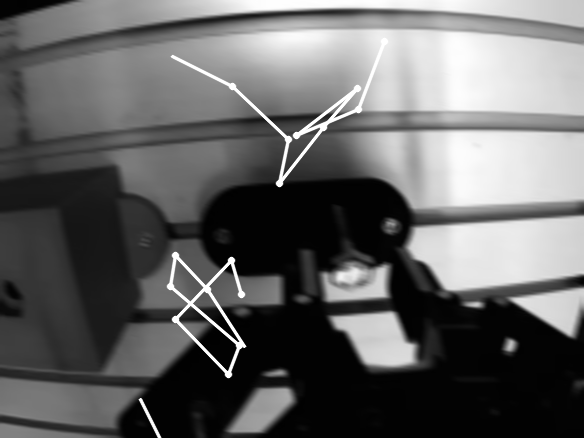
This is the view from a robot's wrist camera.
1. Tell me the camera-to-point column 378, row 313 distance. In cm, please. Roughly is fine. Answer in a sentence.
The distance between the lens and point column 378, row 313 is 24 cm.
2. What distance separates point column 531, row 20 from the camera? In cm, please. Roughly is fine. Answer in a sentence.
The camera sees point column 531, row 20 at a depth of 19 cm.
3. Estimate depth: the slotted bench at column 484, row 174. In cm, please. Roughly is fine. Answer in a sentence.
Along the camera's viewing axis, the slotted bench at column 484, row 174 is 22 cm out.
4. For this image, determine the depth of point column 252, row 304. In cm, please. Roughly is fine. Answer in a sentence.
Point column 252, row 304 has a depth from the camera of 24 cm.
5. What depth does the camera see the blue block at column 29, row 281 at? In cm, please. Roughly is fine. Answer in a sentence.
Relative to the camera, the blue block at column 29, row 281 sits at a depth of 15 cm.
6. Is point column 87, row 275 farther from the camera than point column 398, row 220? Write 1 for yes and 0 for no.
0
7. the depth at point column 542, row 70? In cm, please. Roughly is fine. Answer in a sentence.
Measured from the camera, point column 542, row 70 is 20 cm away.
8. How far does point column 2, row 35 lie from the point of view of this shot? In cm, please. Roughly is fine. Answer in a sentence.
The estimated depth of point column 2, row 35 from the camera is 18 cm.
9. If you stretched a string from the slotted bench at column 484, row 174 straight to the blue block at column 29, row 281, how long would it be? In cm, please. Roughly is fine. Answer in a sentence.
The distance separating the slotted bench at column 484, row 174 and the blue block at column 29, row 281 is roughly 22 cm.
